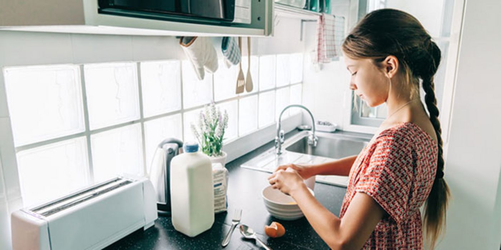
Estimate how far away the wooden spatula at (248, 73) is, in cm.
193.9
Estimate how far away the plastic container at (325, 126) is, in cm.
259.7
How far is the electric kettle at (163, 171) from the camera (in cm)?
123.1
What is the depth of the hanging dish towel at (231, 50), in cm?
163.4
